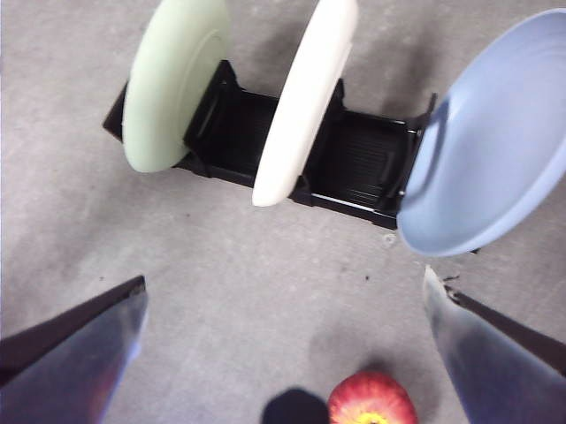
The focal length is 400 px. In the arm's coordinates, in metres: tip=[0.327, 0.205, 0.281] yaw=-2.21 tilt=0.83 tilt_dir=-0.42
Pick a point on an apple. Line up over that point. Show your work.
Apple: at (368, 397)
Going straight down, the gripper lands at: (352, 357)
Gap right in the image ~ 0.014 m
Gap up in the image ~ -0.033 m
Image right, in the arm's axes = (cos(yaw), sin(yaw)) = (cos(-2.21), sin(-2.21)) = (-0.597, -0.803)
Image up, in the arm's axes = (-sin(yaw), cos(yaw)) = (0.803, -0.597)
Move = gap right * image right + gap up * image up = 0.014 * (-0.597, -0.803) + (-0.033) * (0.803, -0.597) = (-0.035, 0.008) m
Goal = tip + move = (0.327, 0.205) + (-0.035, 0.008) = (0.292, 0.213) m
Distance to move = sqrt((-0.035)**2 + 0.008**2) = 0.036 m
Lined up already (within 0.02 m)? 0.036 >= 0.02, so no
